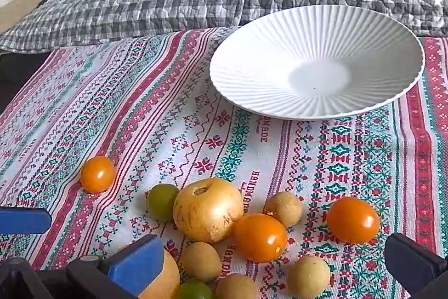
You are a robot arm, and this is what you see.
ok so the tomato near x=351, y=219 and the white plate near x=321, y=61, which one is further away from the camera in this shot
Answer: The white plate
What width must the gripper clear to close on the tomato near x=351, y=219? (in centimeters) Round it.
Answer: Roughly 4 cm
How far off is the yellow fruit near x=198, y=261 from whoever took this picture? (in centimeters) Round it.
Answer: Roughly 21 cm
